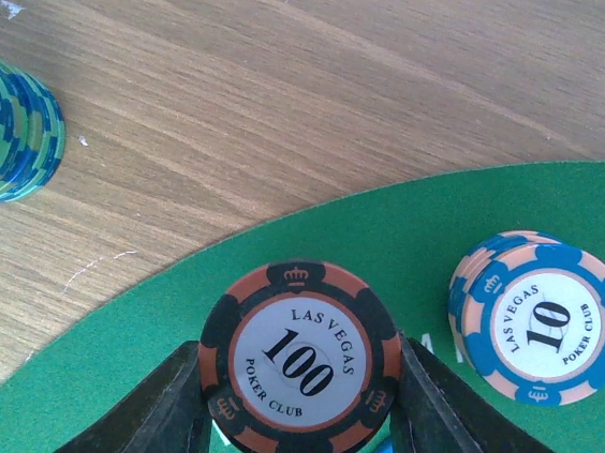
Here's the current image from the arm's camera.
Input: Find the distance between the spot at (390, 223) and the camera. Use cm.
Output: 11.8 cm.
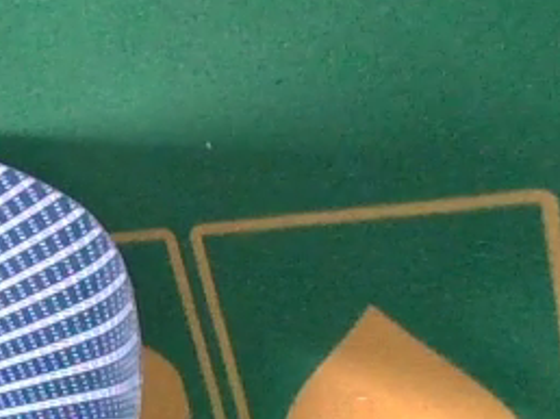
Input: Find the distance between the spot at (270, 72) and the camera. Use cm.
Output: 9.8 cm.
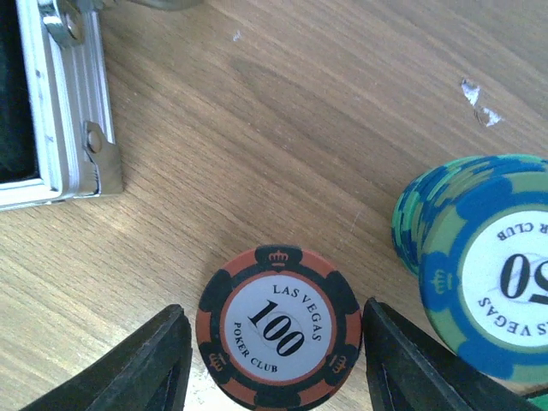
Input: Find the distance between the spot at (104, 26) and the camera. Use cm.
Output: 10.5 cm.
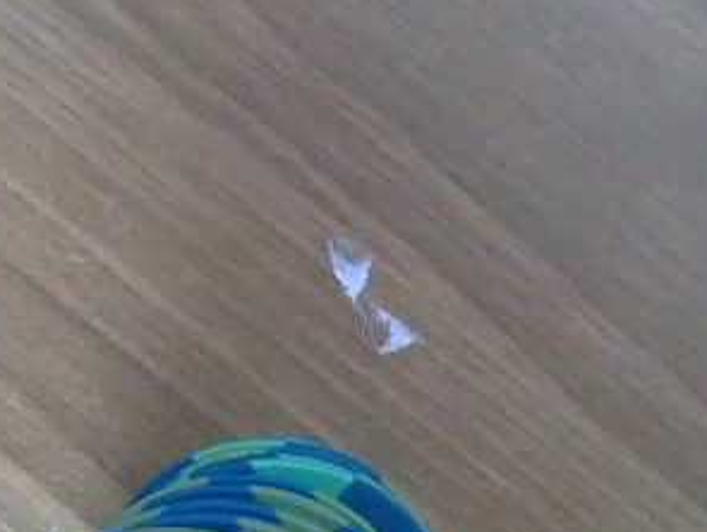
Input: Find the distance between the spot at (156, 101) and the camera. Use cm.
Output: 12.5 cm.
